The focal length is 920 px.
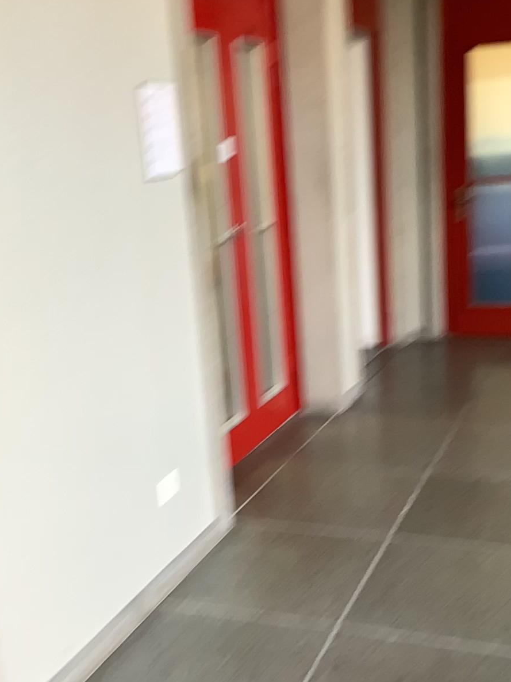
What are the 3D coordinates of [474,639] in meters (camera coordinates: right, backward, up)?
(0.67, -2.76, -0.92)

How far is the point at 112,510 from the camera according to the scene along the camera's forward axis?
2.94 m

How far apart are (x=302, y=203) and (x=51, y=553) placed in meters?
2.82

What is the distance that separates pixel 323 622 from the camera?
2938 mm

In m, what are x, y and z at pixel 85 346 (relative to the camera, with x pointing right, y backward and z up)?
(-0.51, -2.80, -0.02)

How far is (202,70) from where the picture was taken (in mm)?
4056

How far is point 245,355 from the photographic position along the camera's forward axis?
4.56m

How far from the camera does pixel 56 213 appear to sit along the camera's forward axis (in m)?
2.65

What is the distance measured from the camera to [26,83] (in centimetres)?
251

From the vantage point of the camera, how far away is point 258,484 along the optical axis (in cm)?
417

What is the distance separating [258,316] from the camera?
472 centimetres

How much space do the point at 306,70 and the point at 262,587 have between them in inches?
111

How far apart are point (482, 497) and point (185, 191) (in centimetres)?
176

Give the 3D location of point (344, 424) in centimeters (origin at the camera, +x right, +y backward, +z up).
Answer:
(48, -493, -45)

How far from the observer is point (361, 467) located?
4.29 metres
